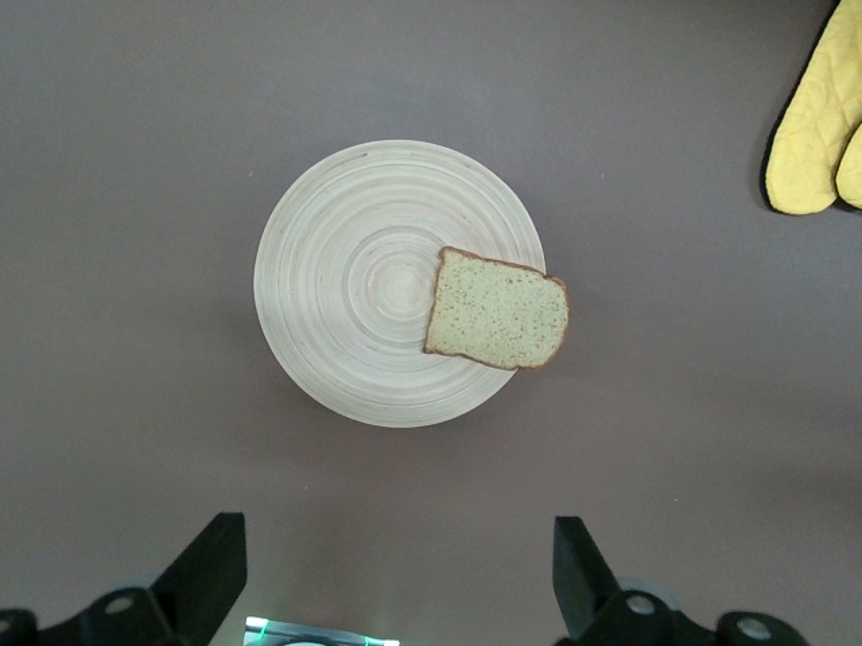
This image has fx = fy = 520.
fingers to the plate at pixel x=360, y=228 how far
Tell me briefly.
Approximately 16.6 in.
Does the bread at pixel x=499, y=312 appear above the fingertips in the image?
Yes.
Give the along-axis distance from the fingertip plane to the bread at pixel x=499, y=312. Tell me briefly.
Approx. 15.0 in.
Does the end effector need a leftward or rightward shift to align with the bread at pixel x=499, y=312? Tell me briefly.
Hmm, right.
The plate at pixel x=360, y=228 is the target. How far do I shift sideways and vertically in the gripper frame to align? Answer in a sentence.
The gripper should go 2.7 in to the left and 5.3 in up.
